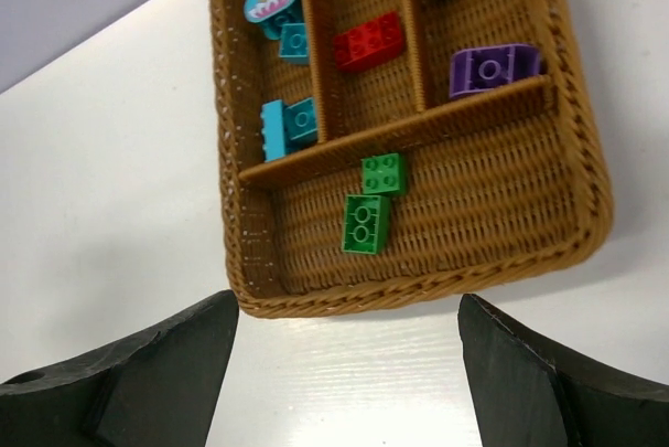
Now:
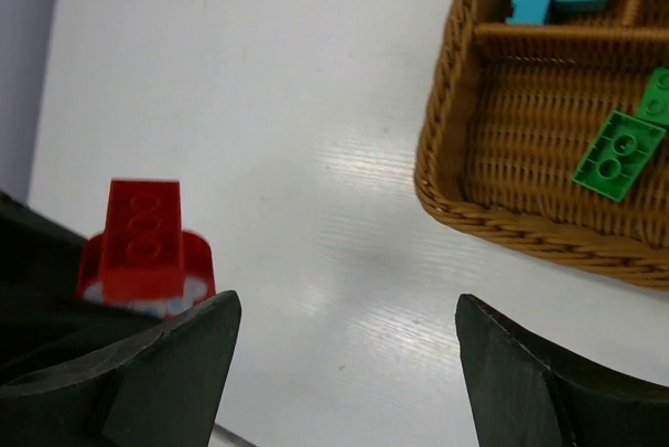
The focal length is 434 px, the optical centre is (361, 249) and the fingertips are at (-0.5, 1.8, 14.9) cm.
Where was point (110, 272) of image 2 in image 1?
out of view
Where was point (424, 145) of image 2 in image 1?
[230, 267]
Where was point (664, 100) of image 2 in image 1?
[374, 177]
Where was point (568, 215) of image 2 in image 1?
[358, 276]
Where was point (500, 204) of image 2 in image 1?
[311, 288]
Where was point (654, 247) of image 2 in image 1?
[419, 276]
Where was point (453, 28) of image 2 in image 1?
[225, 183]
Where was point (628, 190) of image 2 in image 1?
[380, 243]
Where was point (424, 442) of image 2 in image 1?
out of view
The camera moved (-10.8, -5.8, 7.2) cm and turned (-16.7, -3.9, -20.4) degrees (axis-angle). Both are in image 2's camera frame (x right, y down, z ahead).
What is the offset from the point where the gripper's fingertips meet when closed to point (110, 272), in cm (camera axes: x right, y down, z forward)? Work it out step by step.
Same point in image 1: out of view, so can't triangulate
Depth ≈ 18.1 cm
Right of the camera = (x - centre x) × depth / focal length = (110 - 361) × 18.1 / 434 = -10.5 cm
Down from the camera = (y - centre y) × depth / focal length = (272 - 249) × 18.1 / 434 = 1.0 cm
Offset = (right, down, depth) - fingertips = (-10.5, 1.0, 18.1) - (-0.5, 1.8, 14.9) = (-10.0, -0.8, 3.2) cm
Is that point where the fingertips would close? no
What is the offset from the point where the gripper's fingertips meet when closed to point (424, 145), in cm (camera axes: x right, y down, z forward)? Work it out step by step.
Same point in image 1: (230, 267)
Lens distortion: small
With the camera's turn undone = (230, 267) rotated by (16.7, 3.9, 20.4) degrees = (281, 98)
Disparity in x = 281 - 424 = -143 px
Pixels from centre = 281 - 361 = -80 px
Depth = (focal length × move right - pixels from centre × move ahead) / disparity = (434 × (-10.8) - (-80) × 7.2) / (-143) = (-4687.2 - (-576)) / (-143) = -4111.2 / (-143) = 28.7 cm
Right of the camera = (x - centre x) × depth / focal length = (424 - 361) × 28.7 / 434 = 4.2 cm
Down from the camera = (y - centre y) × depth / focal length = (145 - 249) × 28.7 / 434 = -6.9 cm
Offset = (right, down, depth) - fingertips = (4.2, -6.9, 28.7) - (-0.5, 1.8, 14.9) = (4.7, -8.7, 13.8) cm
Is that point where the fingertips would close? no
